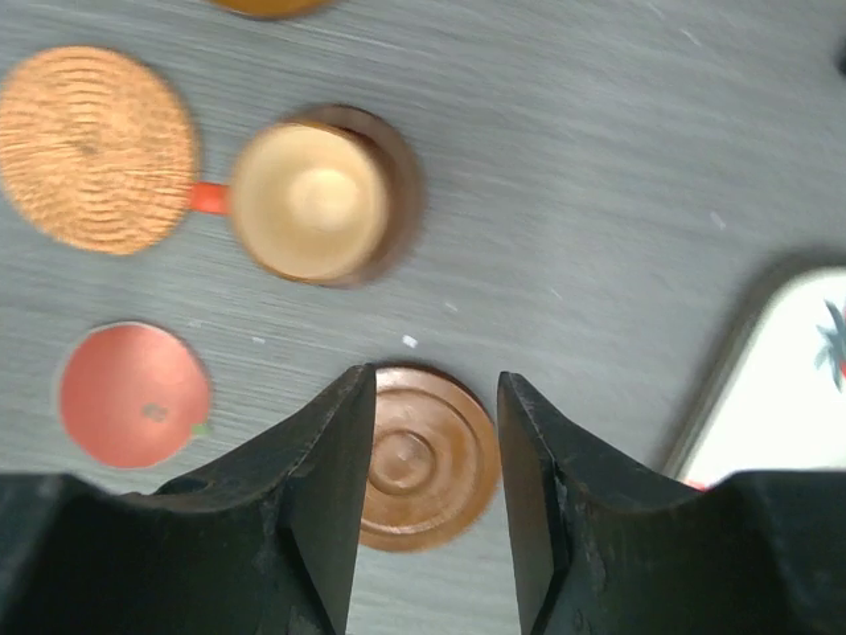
If you counted objects on each side of the photo's vertical midline, which side's count, right or left, would leave out the large brown coaster @ 91,131?
=> Right.
In a top-bottom mirrored copy of this photo, which side shows the large brown coaster @ 91,131, left or right?
=> Left.
